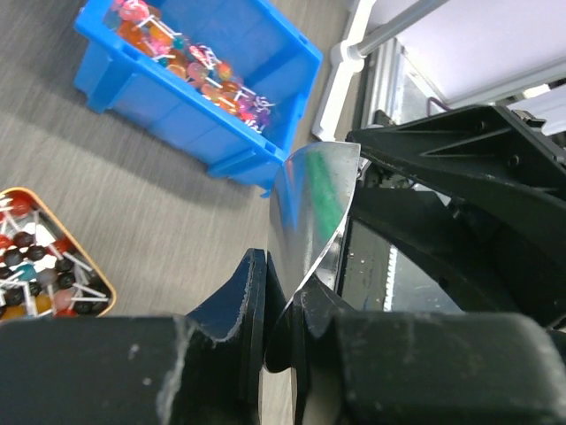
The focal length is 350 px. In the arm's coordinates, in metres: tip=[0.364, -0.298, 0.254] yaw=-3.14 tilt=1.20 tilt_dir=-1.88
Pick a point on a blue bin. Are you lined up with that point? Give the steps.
Blue bin: at (248, 34)
Spot straight below the gripper: (123, 274)
Error right in the picture ≈ 0.085 m
Error up in the picture ≈ 0.259 m
Picture right, in the arm's axes = (cos(yaw), sin(yaw)) = (cos(-3.14), sin(-3.14)) = (-1.000, -0.002)
Picture up, in the arm's axes = (-sin(yaw), cos(yaw)) = (0.002, -1.000)
Move = error right × picture right + error up × picture up = 0.085 × (-1.000, -0.002) + 0.259 × (0.002, -1.000) = (-0.084, -0.259) m
New position = tip + move = (0.364, -0.298) + (-0.084, -0.259) = (0.280, -0.557) m
Length of the move = √((-0.084)² + (-0.259)²) = 0.272 m
Lined up (within 0.02 m)? 0.272 ≥ 0.02, so no
